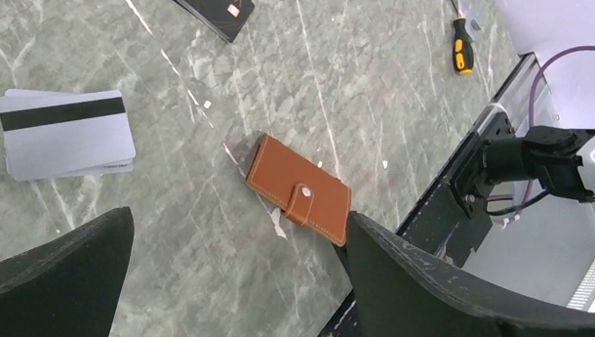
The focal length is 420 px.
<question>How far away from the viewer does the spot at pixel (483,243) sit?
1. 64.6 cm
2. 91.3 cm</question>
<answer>1. 64.6 cm</answer>
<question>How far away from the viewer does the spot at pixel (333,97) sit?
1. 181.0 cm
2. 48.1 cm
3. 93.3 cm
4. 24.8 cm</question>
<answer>2. 48.1 cm</answer>
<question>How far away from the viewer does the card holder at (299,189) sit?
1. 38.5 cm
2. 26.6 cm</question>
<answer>1. 38.5 cm</answer>
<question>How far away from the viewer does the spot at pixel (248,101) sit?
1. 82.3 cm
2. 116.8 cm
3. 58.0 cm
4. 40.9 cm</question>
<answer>4. 40.9 cm</answer>
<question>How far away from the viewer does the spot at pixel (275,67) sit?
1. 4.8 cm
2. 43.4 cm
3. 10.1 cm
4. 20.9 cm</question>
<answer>2. 43.4 cm</answer>
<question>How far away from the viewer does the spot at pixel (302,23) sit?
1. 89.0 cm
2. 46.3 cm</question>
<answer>2. 46.3 cm</answer>
